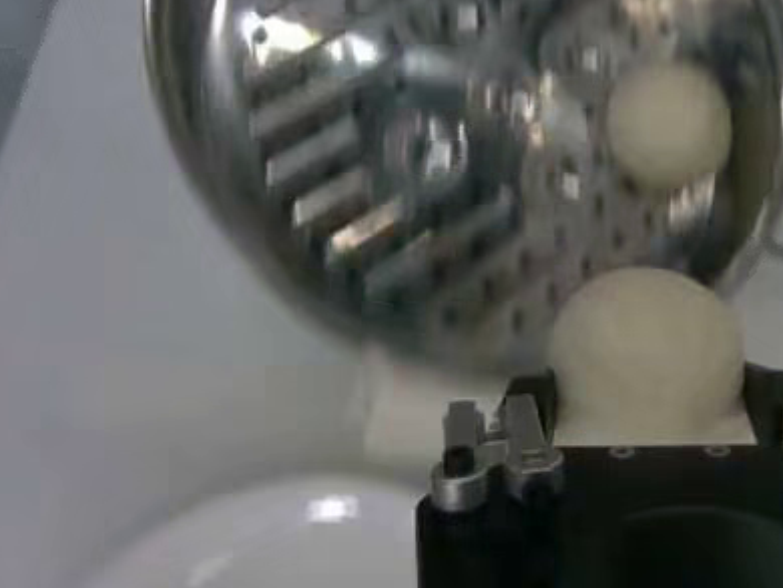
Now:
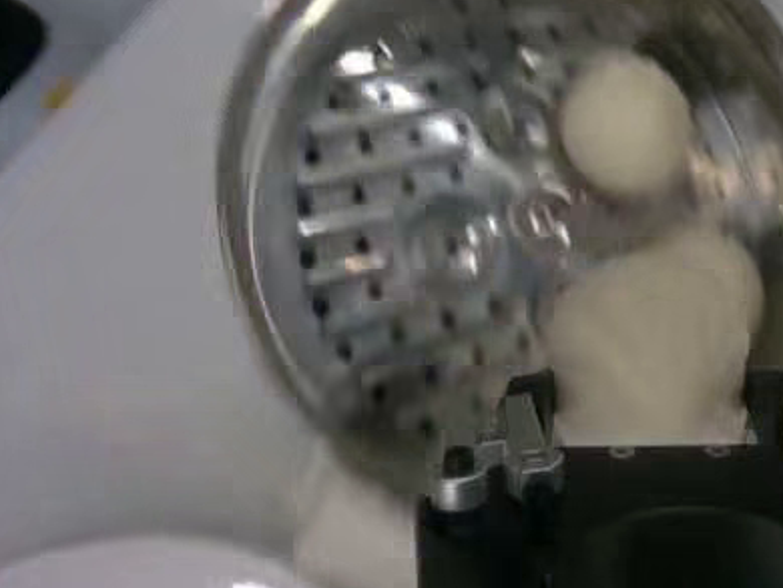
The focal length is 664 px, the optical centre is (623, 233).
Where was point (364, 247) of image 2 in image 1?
[334, 172]
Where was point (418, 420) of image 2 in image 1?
[440, 310]
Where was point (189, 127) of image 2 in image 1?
[137, 124]
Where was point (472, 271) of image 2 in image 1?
[447, 168]
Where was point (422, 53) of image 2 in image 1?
out of view
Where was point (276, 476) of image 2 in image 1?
[340, 416]
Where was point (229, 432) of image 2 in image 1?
[284, 390]
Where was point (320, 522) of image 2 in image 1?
[378, 416]
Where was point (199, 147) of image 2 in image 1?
[154, 140]
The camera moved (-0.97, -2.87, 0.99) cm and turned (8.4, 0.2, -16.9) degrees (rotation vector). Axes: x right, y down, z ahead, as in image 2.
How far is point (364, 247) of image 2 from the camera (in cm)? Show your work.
In image 1: (334, 172)
Lens distortion: small
Corrected for the turn = (334, 172) rotated by (-8.4, -0.2, 16.9) degrees = (350, 187)
Parallax in y = 187 - 247 = -60 px
Pixels from centre = 187 - 233 = -46 px
Depth = (focal length * move down - pixels from centre * move ahead) / parallax = (664 * (-2.87) - (-46) * 0.99) / (-60) = (-1905.68 - (-45.54)) / (-60) = -1860.14 / (-60) = 31.0 cm
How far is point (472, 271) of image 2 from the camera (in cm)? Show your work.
In image 1: (447, 168)
Lens distortion: small
Corrected for the turn = (447, 168) rotated by (-8.4, -0.2, 16.9) degrees = (458, 216)
Parallax in y = 216 - 271 = -55 px
Pixels from centre = 216 - 233 = -17 px
Depth = (focal length * move down - pixels from centre * move ahead) / parallax = (664 * (-2.87) - (-17) * 0.99) / (-55) = (-1905.68 - (-16.83)) / (-55) = -1888.85 / (-55) = 34.3 cm
